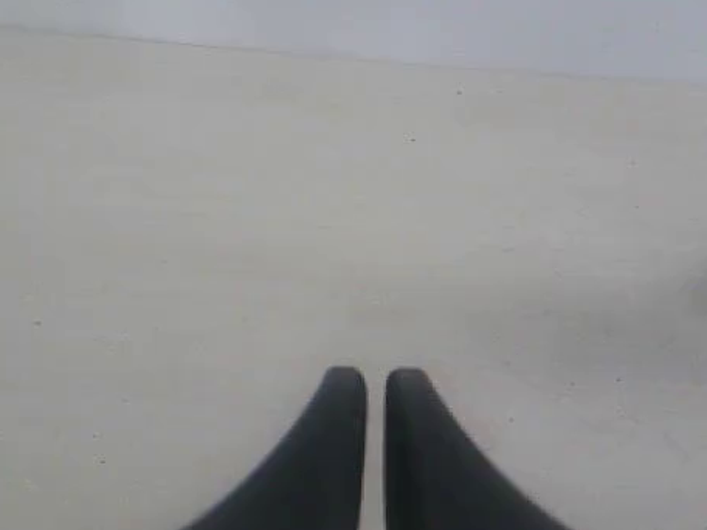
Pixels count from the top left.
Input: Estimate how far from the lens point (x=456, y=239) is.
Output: 46.6 centimetres
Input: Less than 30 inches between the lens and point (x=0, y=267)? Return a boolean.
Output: true
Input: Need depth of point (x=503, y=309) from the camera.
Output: 41.5 centimetres
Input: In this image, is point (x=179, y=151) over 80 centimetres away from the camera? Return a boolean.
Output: false
